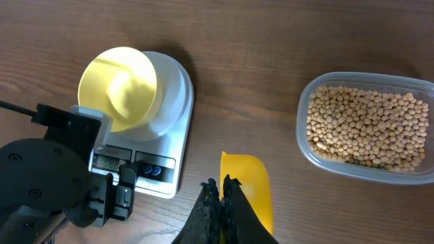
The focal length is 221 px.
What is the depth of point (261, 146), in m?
0.332
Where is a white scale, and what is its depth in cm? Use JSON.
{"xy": [175, 122], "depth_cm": 32.7}
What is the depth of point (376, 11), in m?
0.335
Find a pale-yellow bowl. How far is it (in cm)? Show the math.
Pixel: (118, 86)
Opposite edges: (91, 62), (155, 114)
Apparent size = sqrt((155 - 91)**2 + (114 - 62)**2) = 82 px
Actual size ~ 12.0 cm
Distance from the camera = focal length * actual size / apparent size = 221 * 12.0 / 82 = 32.3 cm
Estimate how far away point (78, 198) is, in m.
0.157
